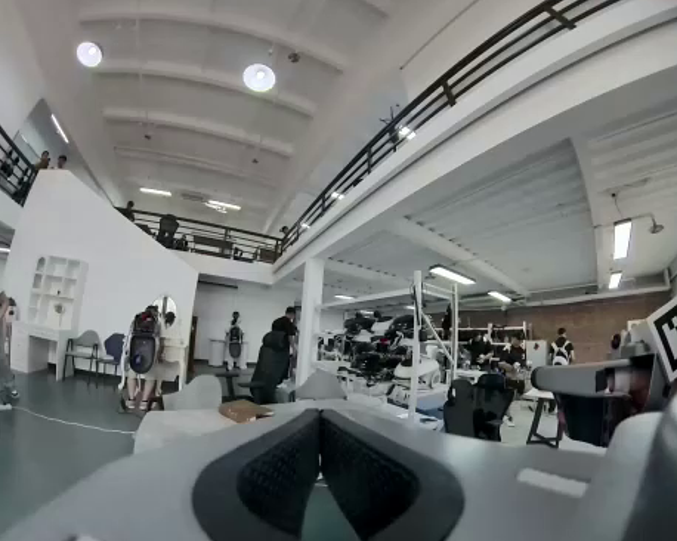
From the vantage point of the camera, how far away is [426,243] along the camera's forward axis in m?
2.98

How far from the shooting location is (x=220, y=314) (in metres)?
5.52

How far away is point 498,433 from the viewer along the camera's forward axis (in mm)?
1555

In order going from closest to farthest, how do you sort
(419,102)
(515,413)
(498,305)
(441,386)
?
(441,386) → (419,102) → (515,413) → (498,305)

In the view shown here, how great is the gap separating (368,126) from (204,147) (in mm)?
4744

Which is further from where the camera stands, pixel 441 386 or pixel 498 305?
pixel 498 305

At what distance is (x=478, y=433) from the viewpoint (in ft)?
5.79

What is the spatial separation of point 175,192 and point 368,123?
23.070ft

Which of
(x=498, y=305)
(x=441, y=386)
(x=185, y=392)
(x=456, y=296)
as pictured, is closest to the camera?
(x=185, y=392)

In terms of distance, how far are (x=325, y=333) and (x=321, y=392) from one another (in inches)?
48.54

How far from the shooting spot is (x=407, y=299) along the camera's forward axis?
219.6cm

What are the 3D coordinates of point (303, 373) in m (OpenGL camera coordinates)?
(-0.513, -1.549, -3.111)

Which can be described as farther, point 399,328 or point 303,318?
point 303,318

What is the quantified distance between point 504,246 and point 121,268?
6262mm

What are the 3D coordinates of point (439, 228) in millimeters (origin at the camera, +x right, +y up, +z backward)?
(1404, 603, -3014)

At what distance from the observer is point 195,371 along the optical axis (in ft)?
13.49

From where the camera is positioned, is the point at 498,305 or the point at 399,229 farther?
the point at 498,305

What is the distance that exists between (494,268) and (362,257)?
2.67m

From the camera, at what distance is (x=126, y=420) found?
150.6cm

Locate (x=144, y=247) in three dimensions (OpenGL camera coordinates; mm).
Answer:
(-3309, 496, -3068)

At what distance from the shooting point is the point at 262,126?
5347mm

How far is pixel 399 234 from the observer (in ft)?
9.11

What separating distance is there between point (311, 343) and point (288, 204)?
490.3 cm
